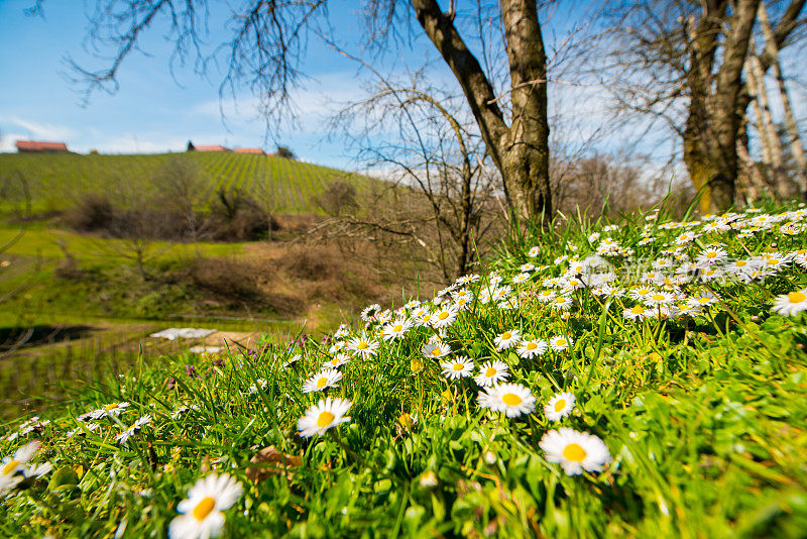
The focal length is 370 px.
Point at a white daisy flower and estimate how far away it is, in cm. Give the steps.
Pixel: (575, 450)
Opposite edges: (540, 442), (609, 460)
Span in pixels = √((609 − 540)² + (460 − 442)²) = 71 px
True span ≈ 2.6 cm
Distance = focal length × true span ÷ span in pixels = 370 × 2.6 ÷ 71 = 13.5 cm
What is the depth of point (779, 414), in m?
0.130
